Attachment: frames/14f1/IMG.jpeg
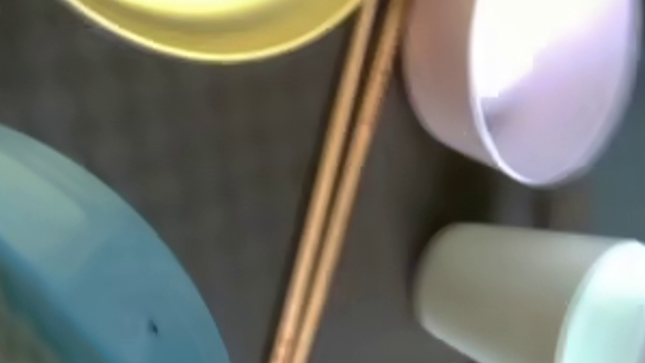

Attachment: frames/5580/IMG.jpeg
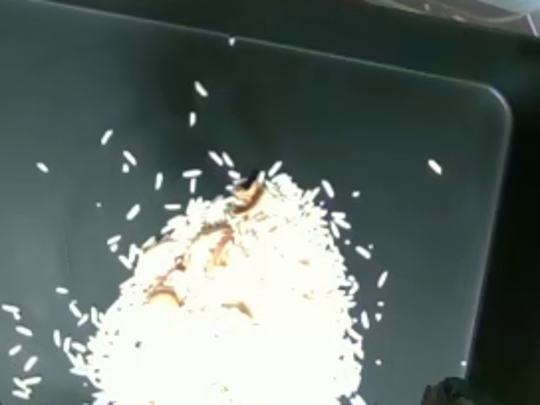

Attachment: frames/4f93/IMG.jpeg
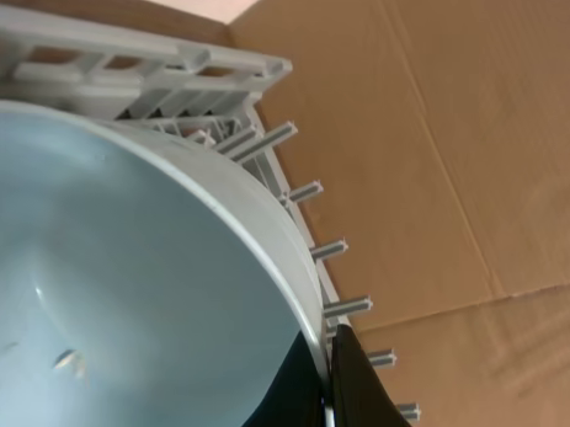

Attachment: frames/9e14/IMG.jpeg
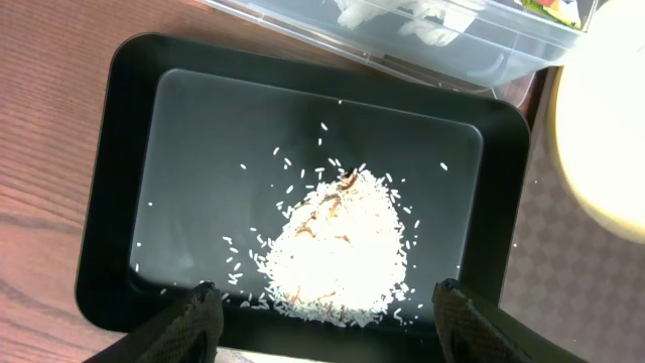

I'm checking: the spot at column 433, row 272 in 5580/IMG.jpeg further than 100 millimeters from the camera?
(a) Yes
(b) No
(a)
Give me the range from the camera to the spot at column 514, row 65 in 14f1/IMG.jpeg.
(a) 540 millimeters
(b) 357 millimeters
(b)
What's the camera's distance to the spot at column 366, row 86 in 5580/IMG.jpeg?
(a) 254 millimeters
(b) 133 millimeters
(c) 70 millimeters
(a)
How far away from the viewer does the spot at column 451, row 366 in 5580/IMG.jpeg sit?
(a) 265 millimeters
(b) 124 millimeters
(a)
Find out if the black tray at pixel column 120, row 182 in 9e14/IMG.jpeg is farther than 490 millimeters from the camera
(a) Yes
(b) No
(b)
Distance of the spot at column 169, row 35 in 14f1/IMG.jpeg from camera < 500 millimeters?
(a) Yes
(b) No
(a)
